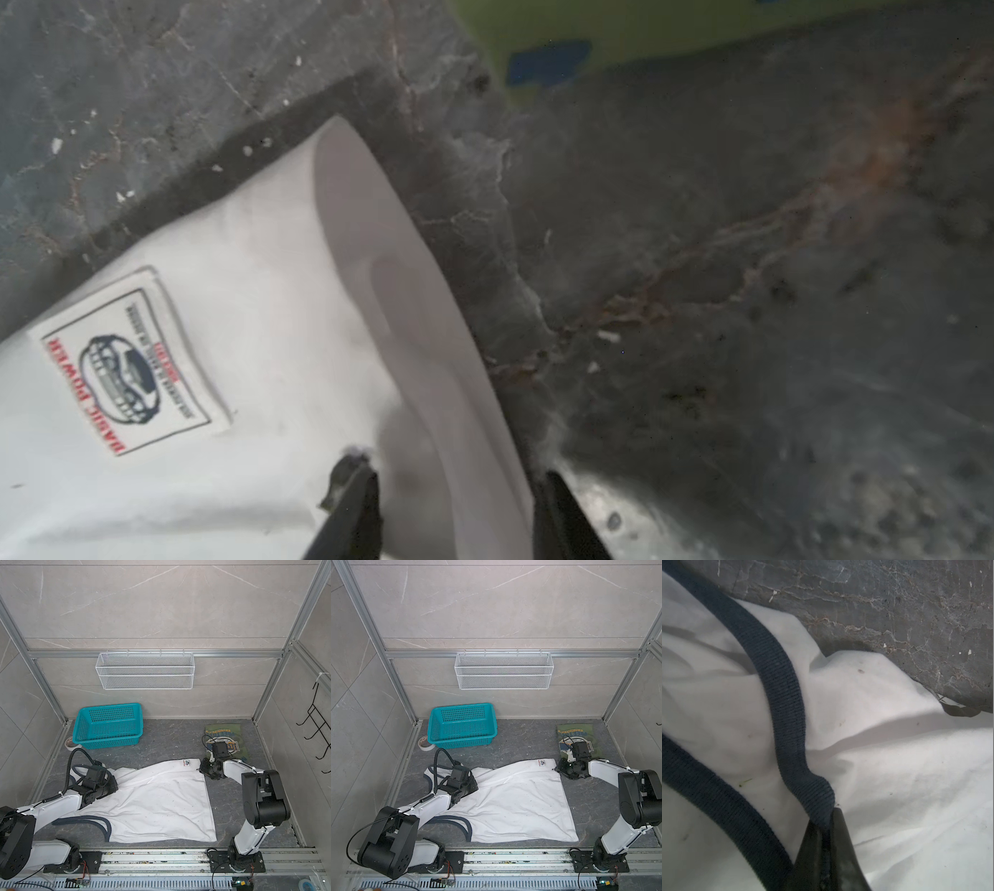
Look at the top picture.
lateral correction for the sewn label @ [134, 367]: left
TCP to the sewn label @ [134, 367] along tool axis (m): 0.028
